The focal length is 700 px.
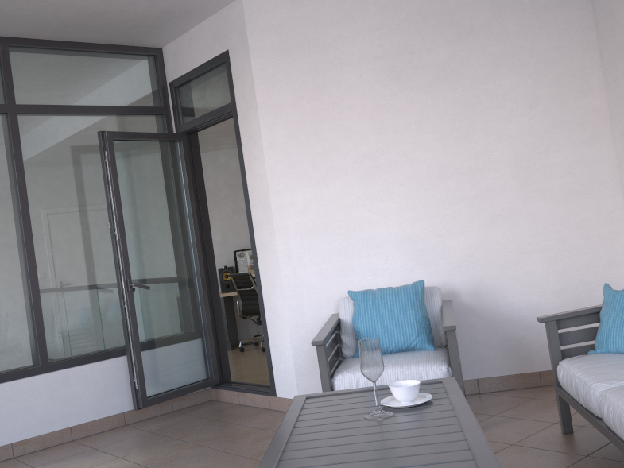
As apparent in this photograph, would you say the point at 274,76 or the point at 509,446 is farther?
the point at 274,76

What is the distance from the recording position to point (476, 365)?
185 inches

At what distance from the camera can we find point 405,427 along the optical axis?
7.97ft

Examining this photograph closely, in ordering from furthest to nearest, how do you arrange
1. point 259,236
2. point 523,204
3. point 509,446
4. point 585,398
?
point 259,236 → point 523,204 → point 509,446 → point 585,398

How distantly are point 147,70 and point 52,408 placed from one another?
2.69 meters

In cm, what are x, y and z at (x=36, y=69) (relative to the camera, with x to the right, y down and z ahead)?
(-201, -120, 511)

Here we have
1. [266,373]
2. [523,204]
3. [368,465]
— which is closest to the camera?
[368,465]

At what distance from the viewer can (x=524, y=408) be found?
4183 millimetres

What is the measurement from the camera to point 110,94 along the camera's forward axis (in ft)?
17.9

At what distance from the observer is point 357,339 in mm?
4322

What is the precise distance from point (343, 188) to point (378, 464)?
9.39 feet

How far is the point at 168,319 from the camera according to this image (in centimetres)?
533

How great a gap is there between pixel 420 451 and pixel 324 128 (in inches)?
117

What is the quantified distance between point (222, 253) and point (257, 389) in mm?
4741

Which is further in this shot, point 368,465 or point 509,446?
point 509,446

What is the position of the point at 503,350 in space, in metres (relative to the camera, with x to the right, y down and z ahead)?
(1.26, 0.76, 4.67)

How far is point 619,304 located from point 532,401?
1.13 m

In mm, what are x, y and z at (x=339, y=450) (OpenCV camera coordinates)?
(86, 694, 2274)

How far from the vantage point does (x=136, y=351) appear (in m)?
5.03

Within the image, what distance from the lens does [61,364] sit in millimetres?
4994

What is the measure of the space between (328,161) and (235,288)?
4560 mm

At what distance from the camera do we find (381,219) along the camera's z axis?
475cm

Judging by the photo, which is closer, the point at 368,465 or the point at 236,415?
the point at 368,465
